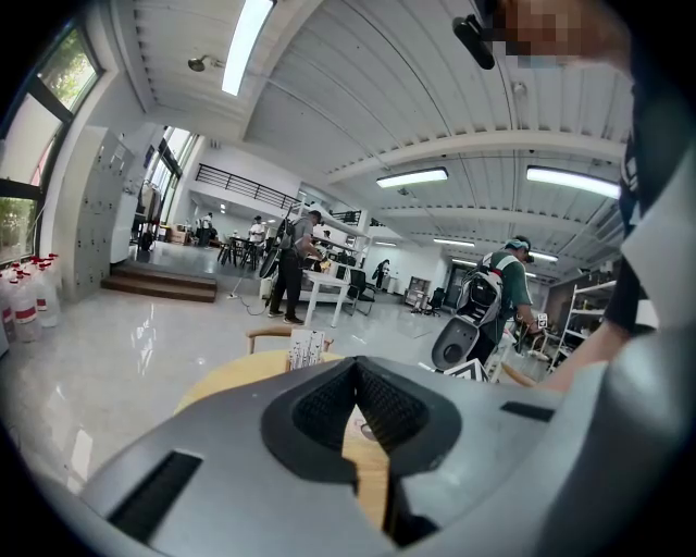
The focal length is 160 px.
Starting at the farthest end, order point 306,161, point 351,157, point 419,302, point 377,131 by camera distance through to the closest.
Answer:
point 419,302 → point 306,161 → point 351,157 → point 377,131

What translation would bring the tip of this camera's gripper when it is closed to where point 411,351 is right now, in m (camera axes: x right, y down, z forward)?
(0.939, 1.120, 2.245)

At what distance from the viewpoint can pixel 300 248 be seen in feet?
6.759

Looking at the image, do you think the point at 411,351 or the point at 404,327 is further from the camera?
the point at 404,327

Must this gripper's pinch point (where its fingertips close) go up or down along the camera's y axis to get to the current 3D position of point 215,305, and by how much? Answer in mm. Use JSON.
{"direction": "down", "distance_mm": 363}

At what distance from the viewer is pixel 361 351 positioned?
2053mm

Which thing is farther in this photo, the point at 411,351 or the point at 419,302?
the point at 419,302

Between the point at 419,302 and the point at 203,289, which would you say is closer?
the point at 203,289

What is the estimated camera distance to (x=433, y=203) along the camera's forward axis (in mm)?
3349

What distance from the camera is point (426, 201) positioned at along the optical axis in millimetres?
3374

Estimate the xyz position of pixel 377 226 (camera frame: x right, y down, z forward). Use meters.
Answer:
(0.841, -1.593, 4.999)

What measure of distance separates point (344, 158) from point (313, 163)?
0.778 metres

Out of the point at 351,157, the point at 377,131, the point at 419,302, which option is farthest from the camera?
the point at 419,302

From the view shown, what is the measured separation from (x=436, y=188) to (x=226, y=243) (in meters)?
4.940

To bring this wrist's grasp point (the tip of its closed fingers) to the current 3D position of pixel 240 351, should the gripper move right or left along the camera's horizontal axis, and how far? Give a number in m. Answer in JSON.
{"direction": "left", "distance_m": 1.104}

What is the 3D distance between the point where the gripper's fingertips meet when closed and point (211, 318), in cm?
242.5

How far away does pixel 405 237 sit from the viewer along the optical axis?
4.767 meters

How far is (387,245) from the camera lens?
17.133ft

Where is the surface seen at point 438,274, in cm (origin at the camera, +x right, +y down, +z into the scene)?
(265.0, -7.8, 461.6)

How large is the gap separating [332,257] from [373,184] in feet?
6.096

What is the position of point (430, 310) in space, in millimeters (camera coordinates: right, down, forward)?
(2561, 1085, 4969)

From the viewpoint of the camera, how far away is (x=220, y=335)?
1455 mm

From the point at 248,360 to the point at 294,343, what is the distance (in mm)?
154

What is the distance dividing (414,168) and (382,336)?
2930 mm

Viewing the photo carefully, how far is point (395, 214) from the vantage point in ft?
14.005

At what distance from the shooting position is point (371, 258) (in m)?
5.495

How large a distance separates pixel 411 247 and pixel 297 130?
4.207 m
